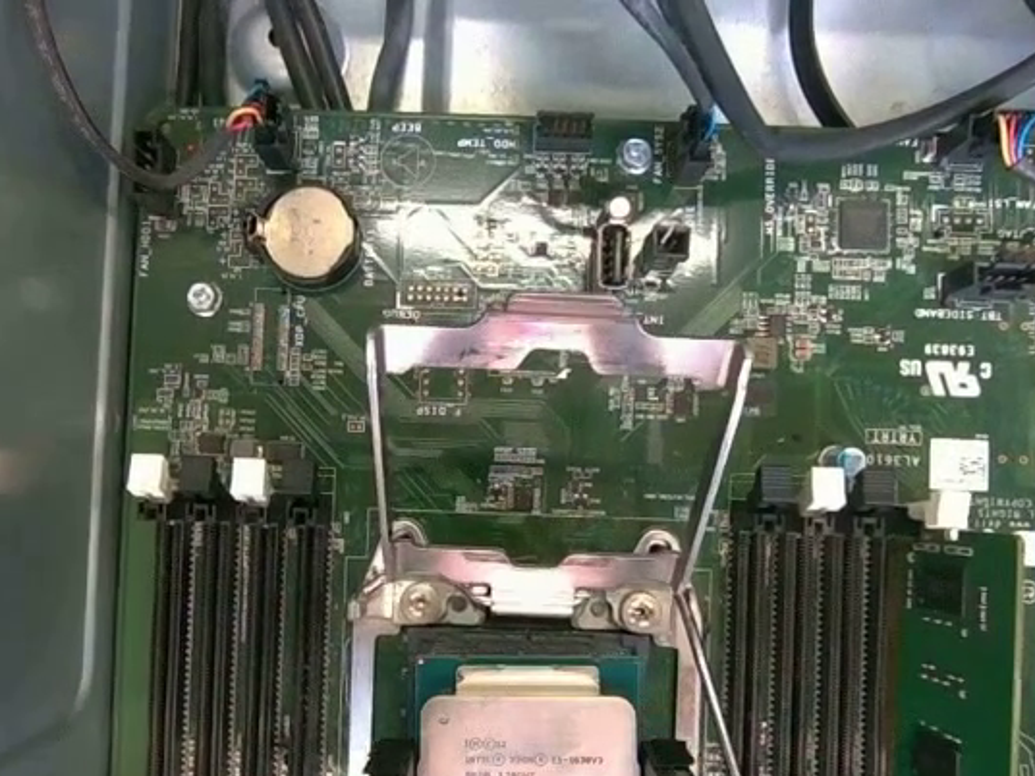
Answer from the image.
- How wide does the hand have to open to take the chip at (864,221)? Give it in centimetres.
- 1.2 centimetres
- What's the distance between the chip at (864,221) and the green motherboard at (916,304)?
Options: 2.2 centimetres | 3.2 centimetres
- 2.2 centimetres
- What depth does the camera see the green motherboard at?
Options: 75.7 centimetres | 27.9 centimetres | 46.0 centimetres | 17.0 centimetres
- 17.0 centimetres
